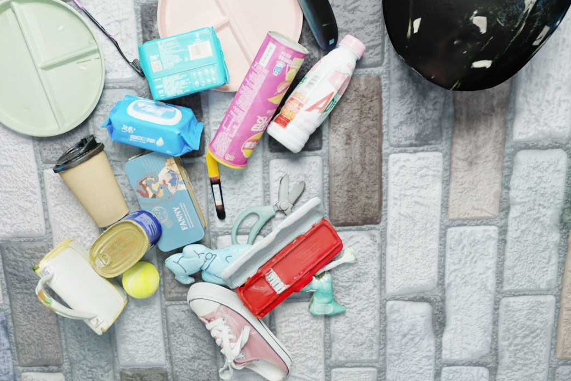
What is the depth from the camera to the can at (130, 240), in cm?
84.7
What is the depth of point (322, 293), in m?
0.876
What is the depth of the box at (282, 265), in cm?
83.4
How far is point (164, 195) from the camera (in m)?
0.829
